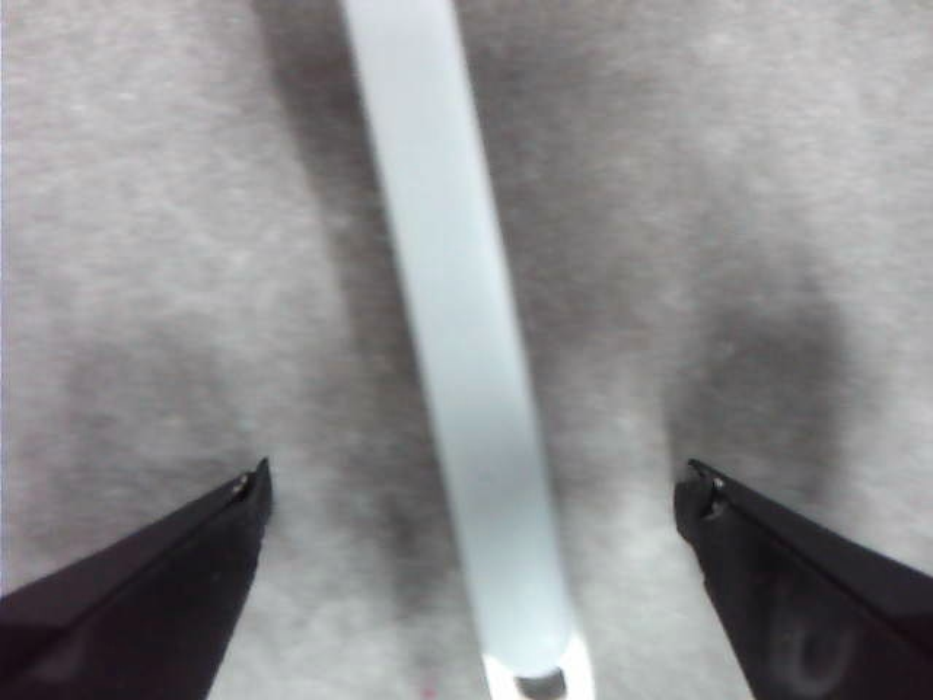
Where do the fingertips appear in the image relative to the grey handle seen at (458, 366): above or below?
Below
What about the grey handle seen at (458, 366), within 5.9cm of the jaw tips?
Yep
